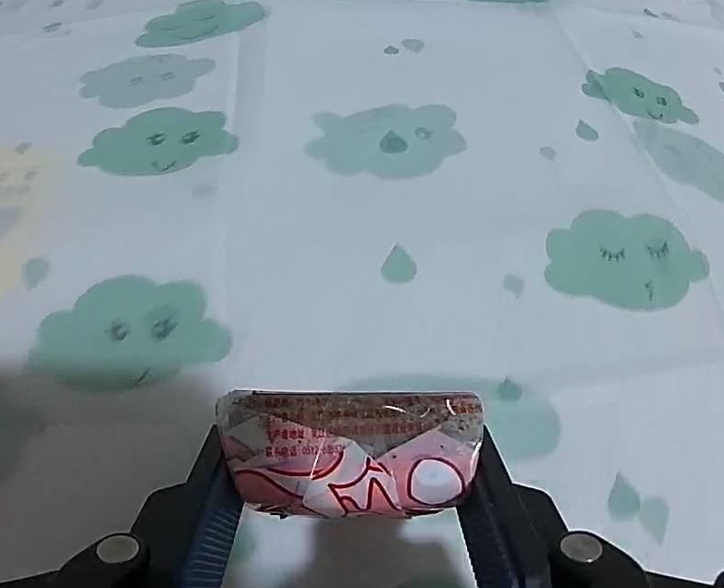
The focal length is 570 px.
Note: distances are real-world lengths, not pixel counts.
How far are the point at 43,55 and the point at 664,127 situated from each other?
0.33 metres

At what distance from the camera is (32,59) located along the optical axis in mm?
260

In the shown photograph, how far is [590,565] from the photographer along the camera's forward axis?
68 millimetres

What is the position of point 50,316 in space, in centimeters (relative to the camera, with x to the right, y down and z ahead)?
(-10.6, 0.8, 17.5)

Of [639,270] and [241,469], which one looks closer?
[241,469]

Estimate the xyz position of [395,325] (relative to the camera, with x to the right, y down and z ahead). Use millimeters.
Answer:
(11, 10, 180)

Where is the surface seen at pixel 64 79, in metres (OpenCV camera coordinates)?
(-0.152, -0.110, 0.249)

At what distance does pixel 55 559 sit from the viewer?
0.431ft

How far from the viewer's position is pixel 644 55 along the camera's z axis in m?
0.29

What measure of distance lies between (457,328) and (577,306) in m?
0.04

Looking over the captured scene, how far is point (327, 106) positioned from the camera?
238 millimetres

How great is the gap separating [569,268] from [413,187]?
0.216ft

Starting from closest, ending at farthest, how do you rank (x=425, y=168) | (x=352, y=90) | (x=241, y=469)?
(x=241, y=469)
(x=425, y=168)
(x=352, y=90)

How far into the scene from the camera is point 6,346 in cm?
16.7

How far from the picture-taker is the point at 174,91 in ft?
0.80

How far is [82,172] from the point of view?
0.21m

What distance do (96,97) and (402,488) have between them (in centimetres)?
23.4

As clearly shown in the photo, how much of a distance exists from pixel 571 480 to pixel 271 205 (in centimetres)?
13.9

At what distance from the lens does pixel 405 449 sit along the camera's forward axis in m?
0.10

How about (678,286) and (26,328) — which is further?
(678,286)

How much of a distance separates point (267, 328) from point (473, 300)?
2.67 inches

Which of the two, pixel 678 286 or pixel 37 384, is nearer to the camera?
pixel 37 384

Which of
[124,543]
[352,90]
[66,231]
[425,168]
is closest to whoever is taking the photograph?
[124,543]
